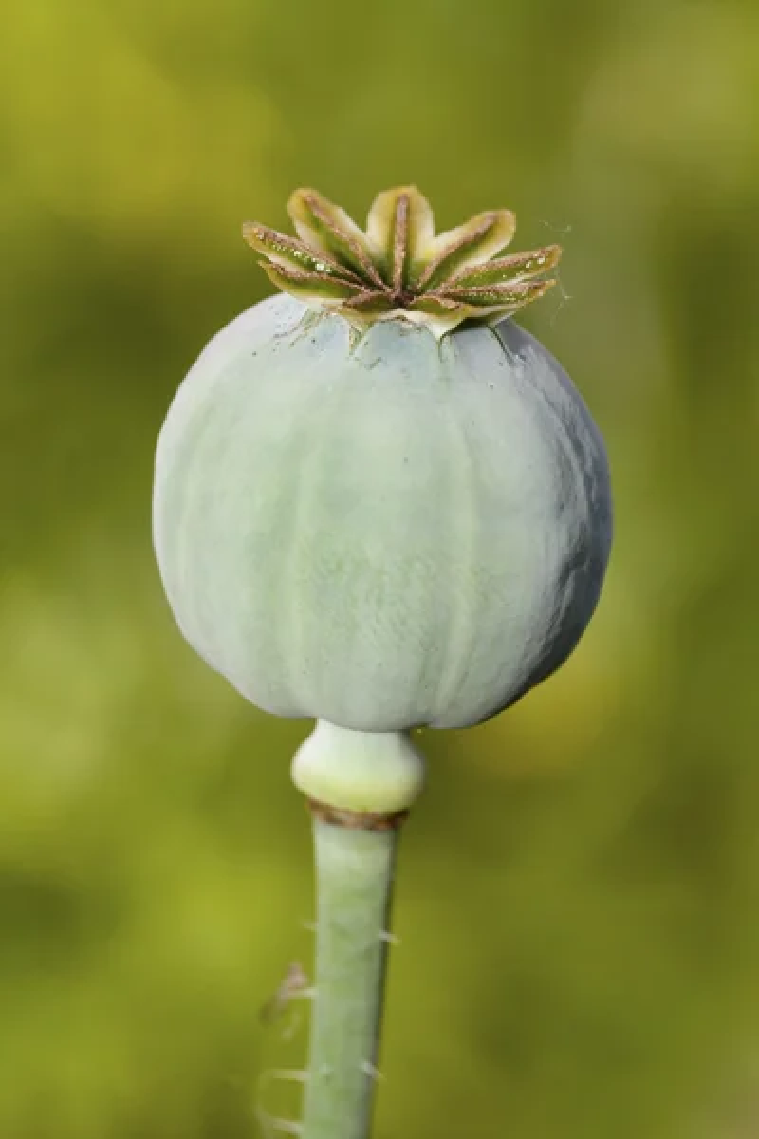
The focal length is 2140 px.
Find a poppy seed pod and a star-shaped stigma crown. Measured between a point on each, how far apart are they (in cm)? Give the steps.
Poppy seed pod: pixel (382, 477), depth ≈ 18.2 cm
Star-shaped stigma crown: pixel (403, 262), depth ≈ 18.9 cm
Gap in the image plane ≈ 1.9 cm
Depth gap = 18.9 − 18.2 = 0.7 cm
Distance = √(gap in the image plane² + depth gap²) = √(1.9² + 0.7²) = 2.0 cm
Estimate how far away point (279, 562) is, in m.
0.19
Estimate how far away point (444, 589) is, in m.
0.19
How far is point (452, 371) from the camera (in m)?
0.19
